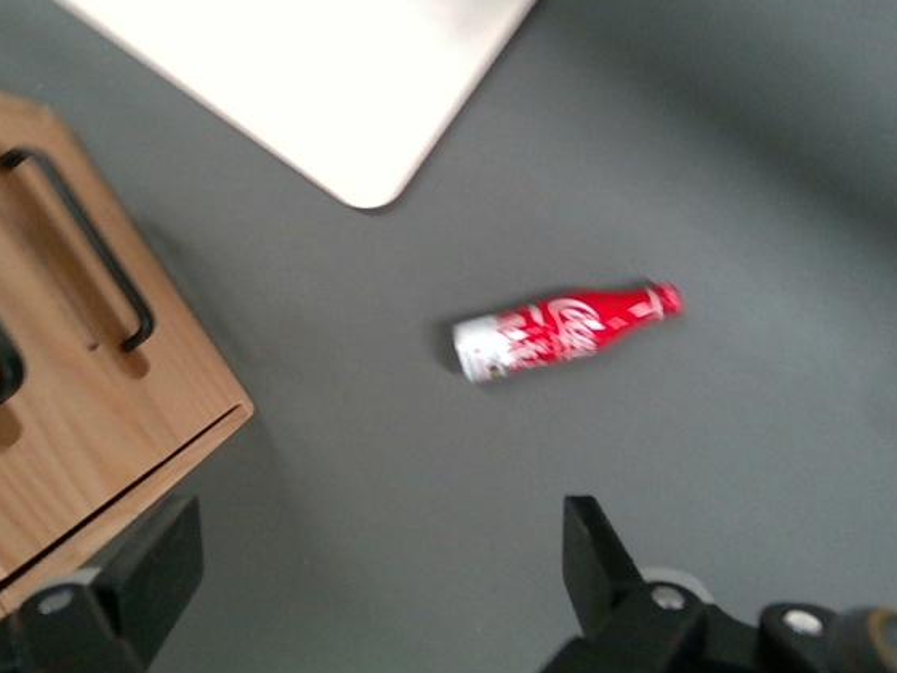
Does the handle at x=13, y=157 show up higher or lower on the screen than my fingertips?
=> Higher.
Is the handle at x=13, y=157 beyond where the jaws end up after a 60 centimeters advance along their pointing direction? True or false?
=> False.
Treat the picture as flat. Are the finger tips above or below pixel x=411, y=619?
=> Above.
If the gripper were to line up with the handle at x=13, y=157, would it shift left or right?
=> left
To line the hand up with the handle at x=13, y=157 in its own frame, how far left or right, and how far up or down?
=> Left: 28.6 centimeters, then up: 11.6 centimeters.
